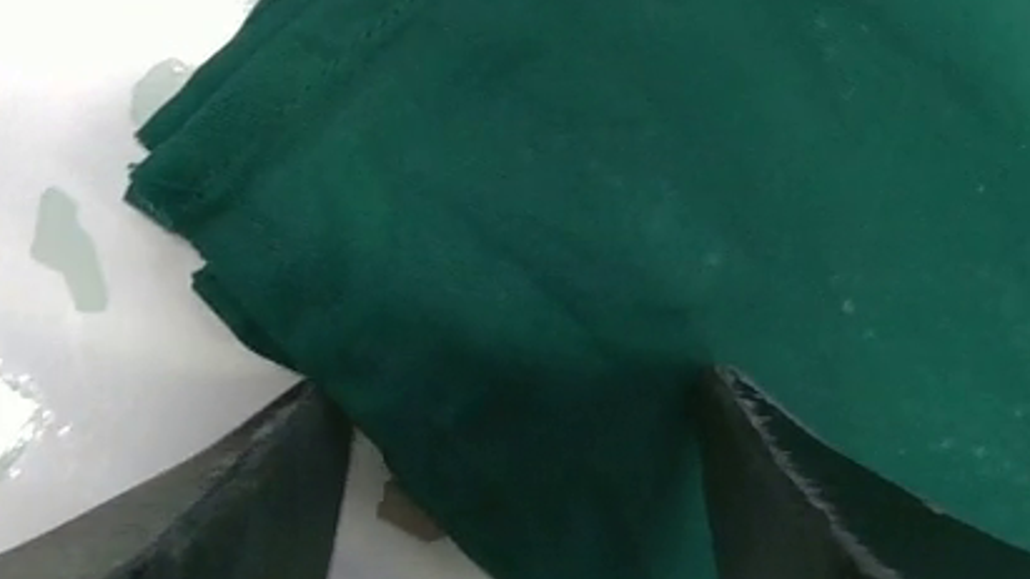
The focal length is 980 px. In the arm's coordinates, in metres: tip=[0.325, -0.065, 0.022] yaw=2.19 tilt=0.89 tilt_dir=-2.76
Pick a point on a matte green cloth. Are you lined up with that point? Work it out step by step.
Matte green cloth: pixel (795, 1)
Going straight down, the gripper lands at: (526, 390)
Gap right in the image ≈ 0.038 m
Gap up in the image ≈ 0.059 m
Image right, in the arm's axes = (cos(yaw), sin(yaw)) = (cos(2.19), sin(2.19)) = (-0.580, 0.814)
Image up, in the arm's axes = (-sin(yaw), cos(yaw)) = (-0.814, -0.580)
Move = gap right · image right + gap up · image up = 0.038 · (-0.580, 0.814) + 0.059 · (-0.814, -0.580) = (-0.070, -0.003) m
Target = tip + move = (0.325, -0.065) + (-0.070, -0.003) = (0.255, -0.068) m
Distance to move = √((-0.070)² + (-0.003)²) = 0.070 m
Lined up (within 0.02 m)? 0.070 ≥ 0.02, so no
